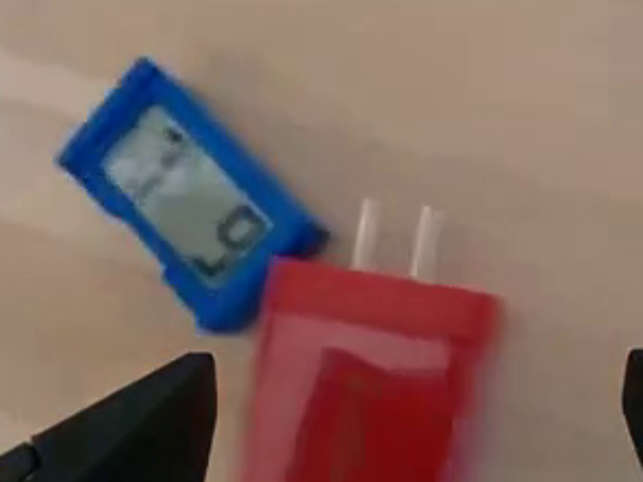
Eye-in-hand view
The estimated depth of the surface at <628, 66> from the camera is 15.2cm.
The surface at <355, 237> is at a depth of 16.7cm.
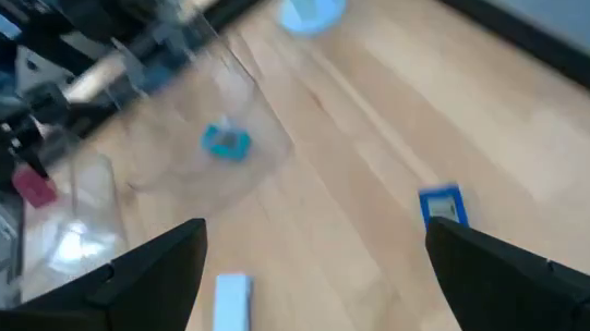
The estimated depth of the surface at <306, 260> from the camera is 35.6cm.
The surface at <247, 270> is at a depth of 37.8cm.
